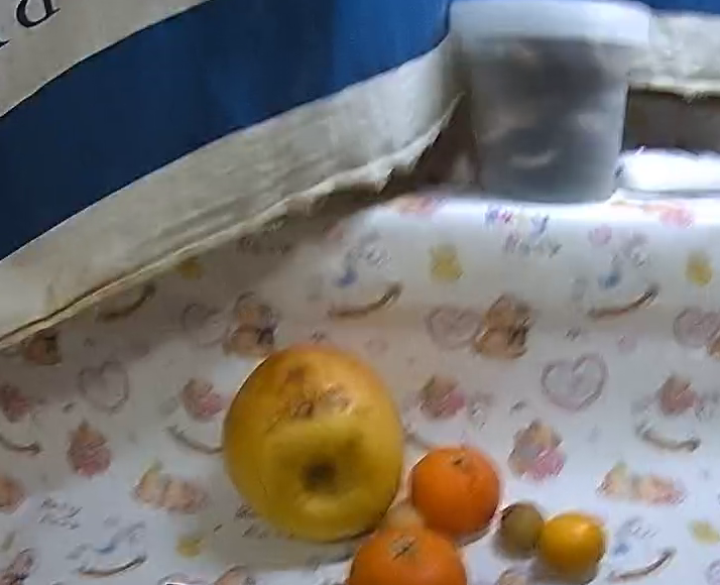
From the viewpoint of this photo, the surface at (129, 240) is 27 centimeters away.
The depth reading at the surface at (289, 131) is 26 centimeters.
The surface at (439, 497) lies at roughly 27 centimeters from the camera.
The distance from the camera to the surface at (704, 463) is 30 centimeters.
